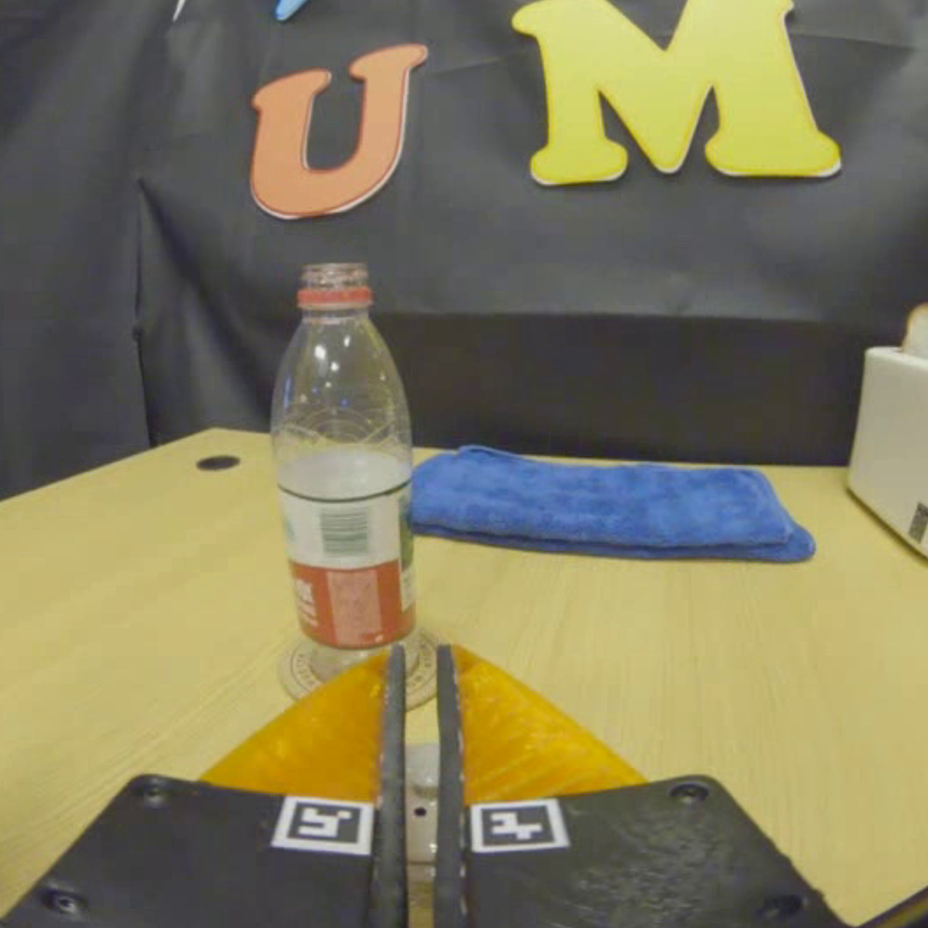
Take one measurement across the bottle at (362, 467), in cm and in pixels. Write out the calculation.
Actual size ≈ 5.3 cm
Endpoints: (276, 476), (411, 463)
Apparent size = √((411 − 276)² + (476 − 463)²) = 136 px
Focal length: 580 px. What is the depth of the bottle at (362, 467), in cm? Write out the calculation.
Distance = focal length × actual size / apparent size = 580 × 5.3 / 136 = 22.6 cm
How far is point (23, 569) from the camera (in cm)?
38.7
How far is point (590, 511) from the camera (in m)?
0.432
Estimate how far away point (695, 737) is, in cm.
20.2
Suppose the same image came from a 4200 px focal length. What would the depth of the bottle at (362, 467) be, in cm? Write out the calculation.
Distance = focal length × actual size / apparent size = 4200 × 5.3 / 136 = 163.7 cm
